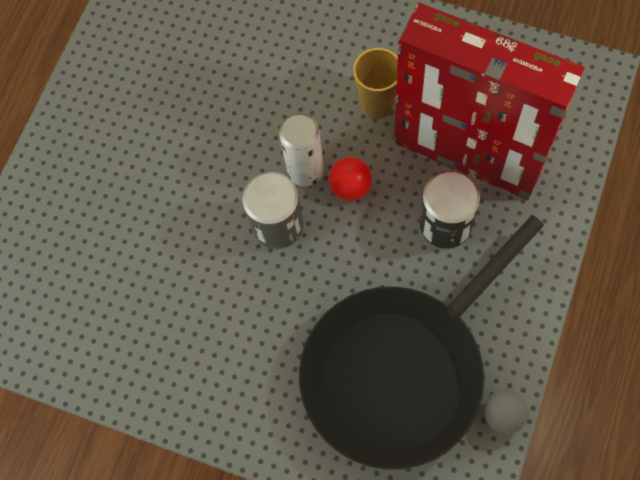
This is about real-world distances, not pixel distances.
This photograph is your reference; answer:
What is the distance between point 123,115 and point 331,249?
382mm

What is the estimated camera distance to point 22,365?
4.262 feet

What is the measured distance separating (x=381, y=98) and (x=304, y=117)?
13.1cm

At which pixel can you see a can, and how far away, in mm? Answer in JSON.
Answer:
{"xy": [273, 210], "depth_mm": 1237}

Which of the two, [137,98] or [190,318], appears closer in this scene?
[190,318]

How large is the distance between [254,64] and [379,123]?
21.5 centimetres

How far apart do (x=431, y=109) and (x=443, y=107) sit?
0.95 inches

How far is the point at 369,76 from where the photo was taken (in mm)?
1368

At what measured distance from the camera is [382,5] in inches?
57.49

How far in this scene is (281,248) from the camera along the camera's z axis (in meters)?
1.330

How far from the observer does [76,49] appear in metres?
1.464

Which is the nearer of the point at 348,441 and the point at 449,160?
the point at 348,441

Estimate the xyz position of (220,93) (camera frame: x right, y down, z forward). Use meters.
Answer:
(-0.150, -0.221, 1.424)

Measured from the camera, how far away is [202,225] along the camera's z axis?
1354mm

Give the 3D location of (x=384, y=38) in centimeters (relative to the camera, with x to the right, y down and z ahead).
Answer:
(9.9, -30.8, 144.0)

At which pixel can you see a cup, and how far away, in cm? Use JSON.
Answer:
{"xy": [376, 75], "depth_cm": 137.0}

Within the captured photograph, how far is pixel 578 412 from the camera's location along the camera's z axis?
6.642ft

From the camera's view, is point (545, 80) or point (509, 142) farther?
point (509, 142)

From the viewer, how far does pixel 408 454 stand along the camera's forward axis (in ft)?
3.983
